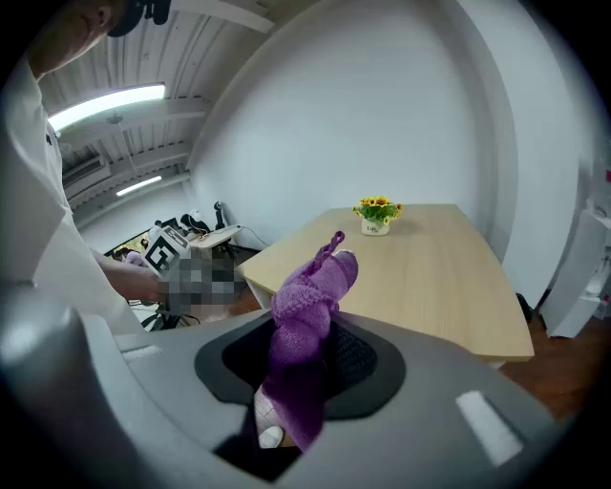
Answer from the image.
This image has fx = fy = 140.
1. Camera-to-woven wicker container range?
I don't see the woven wicker container anywhere in the frame.
2. What is the distance between the camera and point (266, 290)?
Approx. 46 cm.
3. What's the as-the-crow-flies distance from point (283, 217) to the purple cloth at (308, 334)?
Approx. 167 cm.
